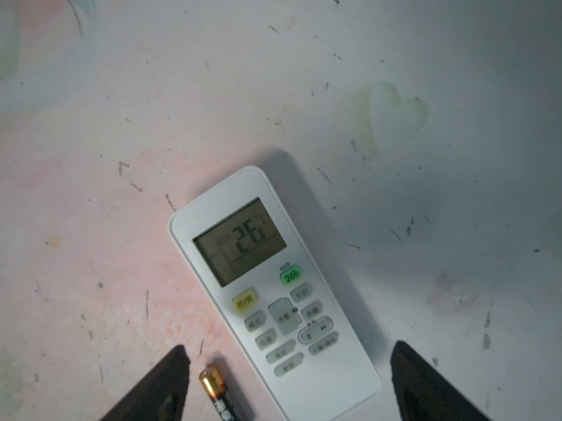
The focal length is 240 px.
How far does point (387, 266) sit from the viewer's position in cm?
13.4

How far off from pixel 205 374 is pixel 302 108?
148 mm

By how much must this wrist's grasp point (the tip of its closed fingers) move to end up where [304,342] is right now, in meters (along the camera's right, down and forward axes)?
(0.011, 0.009, 0.026)

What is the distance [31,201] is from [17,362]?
88 millimetres

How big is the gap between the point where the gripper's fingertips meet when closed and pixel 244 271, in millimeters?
41

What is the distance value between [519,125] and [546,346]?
12.5cm

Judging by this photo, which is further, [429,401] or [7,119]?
[7,119]

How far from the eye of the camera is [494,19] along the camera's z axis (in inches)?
5.04

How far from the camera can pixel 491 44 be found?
0.13 meters

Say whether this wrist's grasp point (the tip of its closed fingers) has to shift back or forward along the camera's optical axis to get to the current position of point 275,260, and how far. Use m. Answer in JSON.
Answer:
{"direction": "forward", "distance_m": 0.025}

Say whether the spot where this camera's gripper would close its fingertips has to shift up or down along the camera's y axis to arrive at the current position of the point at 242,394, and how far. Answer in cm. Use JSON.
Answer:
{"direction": "down", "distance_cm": 4.8}

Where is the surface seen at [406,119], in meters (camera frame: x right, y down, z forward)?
(0.069, -0.046, 0.130)

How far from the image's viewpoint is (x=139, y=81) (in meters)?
0.13

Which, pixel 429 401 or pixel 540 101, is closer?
pixel 429 401

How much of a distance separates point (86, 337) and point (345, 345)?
5.71 inches

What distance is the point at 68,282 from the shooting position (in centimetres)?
13.4

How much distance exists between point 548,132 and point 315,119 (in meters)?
0.13

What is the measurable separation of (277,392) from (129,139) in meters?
0.15

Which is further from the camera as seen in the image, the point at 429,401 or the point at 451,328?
the point at 451,328

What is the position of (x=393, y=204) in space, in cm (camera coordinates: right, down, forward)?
(6.3, -0.3, 13.2)

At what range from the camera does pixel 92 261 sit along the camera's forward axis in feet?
0.44

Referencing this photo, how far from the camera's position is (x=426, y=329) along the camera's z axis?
136 millimetres

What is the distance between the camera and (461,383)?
0.14 m

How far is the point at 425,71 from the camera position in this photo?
129mm

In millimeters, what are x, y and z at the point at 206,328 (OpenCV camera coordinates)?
(-43, 64, 135)
